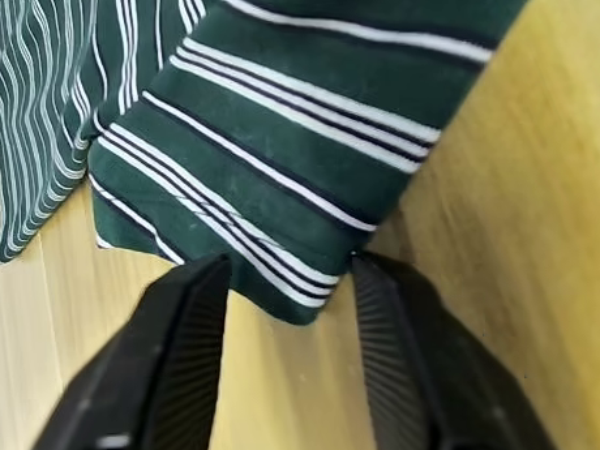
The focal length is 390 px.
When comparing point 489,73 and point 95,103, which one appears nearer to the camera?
point 489,73

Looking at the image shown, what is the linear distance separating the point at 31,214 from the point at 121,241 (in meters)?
0.135

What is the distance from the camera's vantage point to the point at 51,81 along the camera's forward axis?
8.71 inches

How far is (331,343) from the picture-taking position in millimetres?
113

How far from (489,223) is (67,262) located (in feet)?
0.741

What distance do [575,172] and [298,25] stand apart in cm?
6.7

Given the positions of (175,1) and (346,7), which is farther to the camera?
(175,1)

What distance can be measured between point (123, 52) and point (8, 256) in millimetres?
219

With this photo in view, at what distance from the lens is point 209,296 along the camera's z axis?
0.079 m

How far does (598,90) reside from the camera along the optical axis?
0.250 feet

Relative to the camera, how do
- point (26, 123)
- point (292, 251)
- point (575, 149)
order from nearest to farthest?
point (575, 149), point (292, 251), point (26, 123)

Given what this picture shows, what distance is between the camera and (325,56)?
9.3 centimetres

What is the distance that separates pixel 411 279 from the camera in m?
0.075

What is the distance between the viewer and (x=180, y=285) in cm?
7.4

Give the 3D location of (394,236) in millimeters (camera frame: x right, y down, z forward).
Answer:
(22, 3, 95)

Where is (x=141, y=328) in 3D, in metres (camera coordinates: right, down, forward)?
(-0.026, 0.017, 0.064)

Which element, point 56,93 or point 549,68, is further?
point 56,93

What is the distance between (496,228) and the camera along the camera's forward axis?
0.281 ft

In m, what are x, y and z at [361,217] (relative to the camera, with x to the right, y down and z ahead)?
(0.015, -0.002, 0.096)

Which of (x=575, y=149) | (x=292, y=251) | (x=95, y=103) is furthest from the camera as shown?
(x=95, y=103)

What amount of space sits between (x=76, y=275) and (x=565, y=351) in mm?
225

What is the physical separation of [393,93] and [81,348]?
0.715 ft

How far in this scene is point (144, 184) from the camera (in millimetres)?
144
